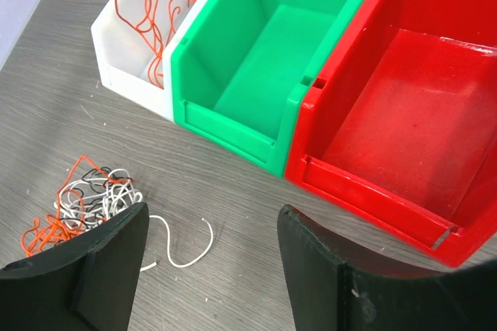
Horizontally, the red bin near [405, 152] is offset from the gripper to the right.
Along the gripper's pointing direction, the red bin near [405, 152] lies ahead of the fingertips by 8.1 centimetres.
